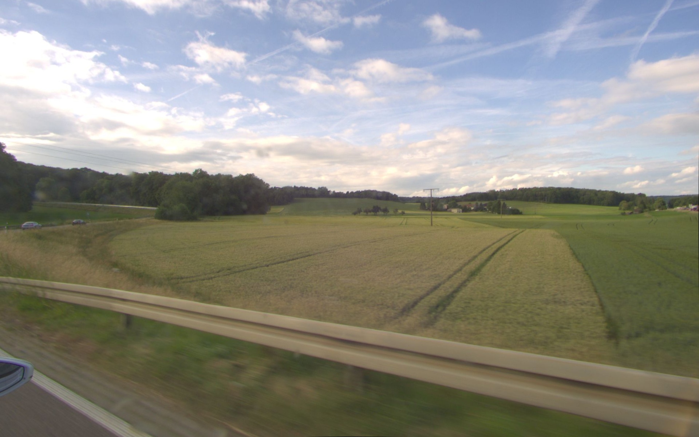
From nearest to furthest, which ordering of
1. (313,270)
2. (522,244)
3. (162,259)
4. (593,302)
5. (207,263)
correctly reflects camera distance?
1. (593,302)
2. (313,270)
3. (207,263)
4. (162,259)
5. (522,244)

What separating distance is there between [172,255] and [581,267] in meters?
48.1

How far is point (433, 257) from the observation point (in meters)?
44.9

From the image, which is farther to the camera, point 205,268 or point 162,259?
point 162,259

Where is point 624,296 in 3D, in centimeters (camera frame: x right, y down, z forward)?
(1889, 474, 2462)

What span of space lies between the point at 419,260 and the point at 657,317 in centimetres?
2421

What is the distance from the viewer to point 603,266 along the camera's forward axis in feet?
120

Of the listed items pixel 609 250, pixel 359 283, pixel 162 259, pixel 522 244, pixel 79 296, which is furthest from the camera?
pixel 522 244

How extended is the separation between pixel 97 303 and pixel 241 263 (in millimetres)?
35092

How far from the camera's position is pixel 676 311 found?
21.4 meters

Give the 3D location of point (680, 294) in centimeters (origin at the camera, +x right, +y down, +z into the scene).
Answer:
(2258, 458, 2441)

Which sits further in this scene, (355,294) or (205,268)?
(205,268)

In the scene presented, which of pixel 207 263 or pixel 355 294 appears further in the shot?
pixel 207 263

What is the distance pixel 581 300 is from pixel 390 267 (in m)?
17.6

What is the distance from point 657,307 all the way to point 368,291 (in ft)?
59.9

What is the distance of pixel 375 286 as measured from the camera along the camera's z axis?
29.7 metres

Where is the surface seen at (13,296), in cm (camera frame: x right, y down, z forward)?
(-685, 140, 728)

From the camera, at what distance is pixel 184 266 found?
38071mm

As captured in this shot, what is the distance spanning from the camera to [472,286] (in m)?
29.3

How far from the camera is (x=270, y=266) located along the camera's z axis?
38.1 meters

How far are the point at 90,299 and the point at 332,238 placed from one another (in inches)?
2416

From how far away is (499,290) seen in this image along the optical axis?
90.5 ft

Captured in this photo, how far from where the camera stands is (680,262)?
3797 centimetres
